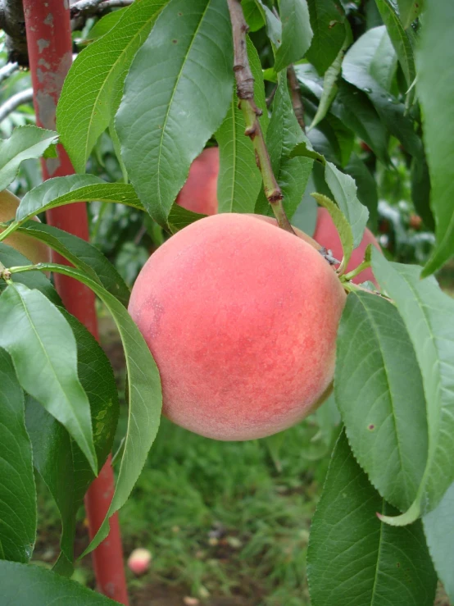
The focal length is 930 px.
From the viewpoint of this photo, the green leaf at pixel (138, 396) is 0.353 m away.
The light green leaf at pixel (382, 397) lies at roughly 0.338 m from the camera.
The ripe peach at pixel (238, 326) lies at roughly 0.340 m from the camera.
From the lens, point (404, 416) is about 0.335 m away.
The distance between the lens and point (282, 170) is 0.412 m.
